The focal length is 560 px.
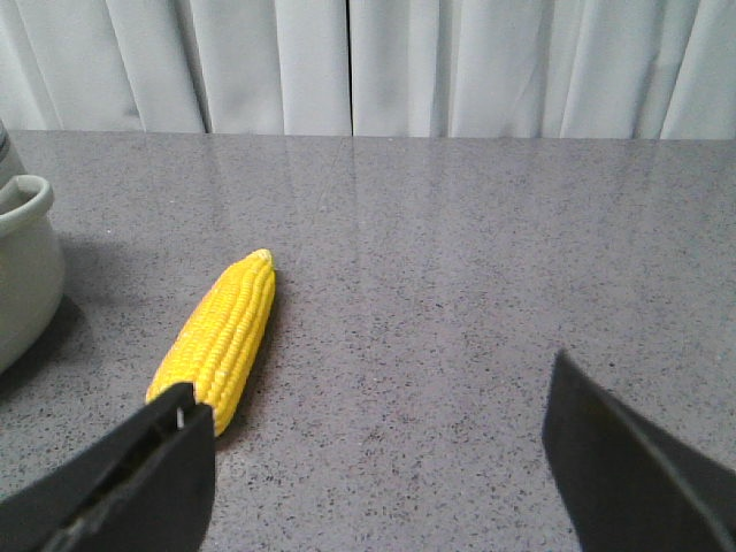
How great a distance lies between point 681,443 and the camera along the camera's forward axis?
8.5 centimetres

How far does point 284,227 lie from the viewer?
54.9 cm

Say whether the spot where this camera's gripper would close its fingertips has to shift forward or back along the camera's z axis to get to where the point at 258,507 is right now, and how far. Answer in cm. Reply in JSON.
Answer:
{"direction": "forward", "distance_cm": 18.5}

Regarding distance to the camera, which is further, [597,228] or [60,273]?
[597,228]

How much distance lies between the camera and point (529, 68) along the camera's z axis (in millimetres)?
685

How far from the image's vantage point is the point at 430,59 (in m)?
0.690

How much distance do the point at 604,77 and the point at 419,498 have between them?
0.579 metres

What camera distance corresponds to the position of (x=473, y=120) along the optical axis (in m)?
0.725

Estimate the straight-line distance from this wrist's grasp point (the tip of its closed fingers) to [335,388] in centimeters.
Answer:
25.9

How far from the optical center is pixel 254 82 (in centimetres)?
72.8

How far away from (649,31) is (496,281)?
39.8cm

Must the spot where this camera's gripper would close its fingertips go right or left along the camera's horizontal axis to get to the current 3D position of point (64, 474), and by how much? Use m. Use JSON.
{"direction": "left", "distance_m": 0.045}

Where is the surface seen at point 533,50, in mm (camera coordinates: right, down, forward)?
(198, -251, 673)

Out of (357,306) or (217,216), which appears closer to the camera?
(357,306)

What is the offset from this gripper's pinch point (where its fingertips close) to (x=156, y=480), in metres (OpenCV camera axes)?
(-0.036, 0.003, -0.026)

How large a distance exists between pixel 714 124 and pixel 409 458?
62.1 cm

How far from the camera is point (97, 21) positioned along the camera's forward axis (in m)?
0.699

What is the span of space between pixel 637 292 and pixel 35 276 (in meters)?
0.439

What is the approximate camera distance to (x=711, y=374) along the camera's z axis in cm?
37.5

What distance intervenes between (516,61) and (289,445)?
0.541m

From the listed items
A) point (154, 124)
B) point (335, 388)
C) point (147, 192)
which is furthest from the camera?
point (154, 124)

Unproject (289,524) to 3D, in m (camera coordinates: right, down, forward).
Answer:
(-0.039, 0.135, 0.293)

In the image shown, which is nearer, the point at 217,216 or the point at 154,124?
the point at 217,216

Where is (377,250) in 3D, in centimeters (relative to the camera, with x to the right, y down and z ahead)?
(1.2, -1.1, 50.9)

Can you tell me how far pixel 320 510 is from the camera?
0.984ft

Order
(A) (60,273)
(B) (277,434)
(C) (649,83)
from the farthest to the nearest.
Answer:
(C) (649,83)
(A) (60,273)
(B) (277,434)

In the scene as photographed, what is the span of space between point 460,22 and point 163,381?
0.539 metres
